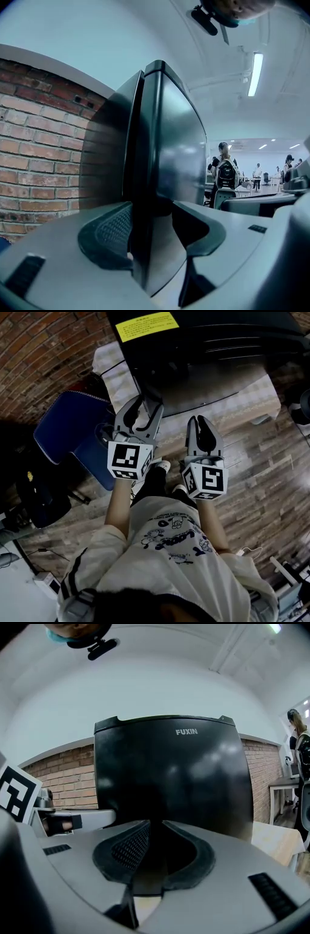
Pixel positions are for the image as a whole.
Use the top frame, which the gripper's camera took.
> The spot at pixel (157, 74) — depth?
roughly 0.103 meters
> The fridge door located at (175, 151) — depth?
roughly 0.113 meters
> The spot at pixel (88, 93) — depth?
roughly 0.387 meters
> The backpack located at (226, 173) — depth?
roughly 1.145 meters
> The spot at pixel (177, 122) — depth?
roughly 0.119 meters
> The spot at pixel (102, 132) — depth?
roughly 0.145 meters
